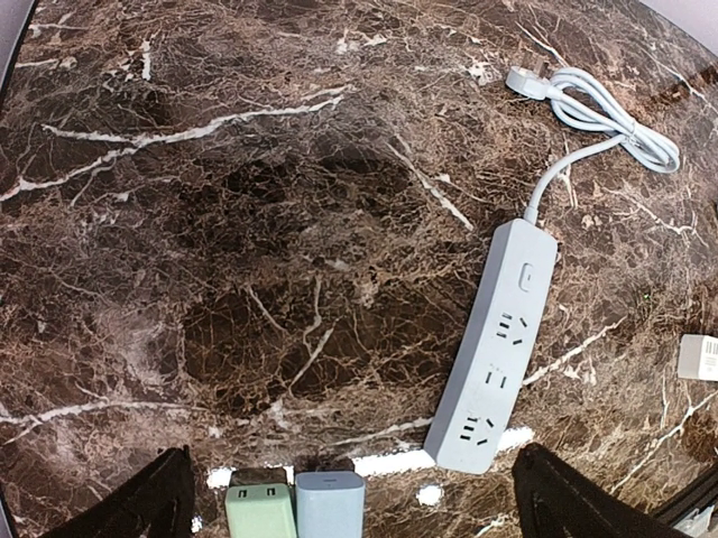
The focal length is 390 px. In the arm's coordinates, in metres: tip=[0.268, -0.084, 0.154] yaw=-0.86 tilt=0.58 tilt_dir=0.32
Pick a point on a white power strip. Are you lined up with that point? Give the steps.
White power strip: pixel (482, 389)
Spot straight below the gripper: (301, 383)
Error right in the image ≈ 0.111 m
Error up in the image ≈ -0.008 m
Image right, in the arm's axes = (cos(yaw), sin(yaw)) = (cos(-0.86), sin(-0.86)) = (0.652, -0.758)
Image up, in the arm's axes = (-sin(yaw), cos(yaw)) = (0.758, 0.652)
Move = error right · image right + error up · image up = 0.111 · (0.652, -0.758) + (-0.008) · (0.758, 0.652) = (0.066, -0.089) m
New position = tip + move = (0.268, -0.084) + (0.066, -0.089) = (0.334, -0.173) m
Length of the move = √(0.066² + (-0.089)²) = 0.111 m
Lined up (within 0.02 m)? 0.111 ≥ 0.02, so no
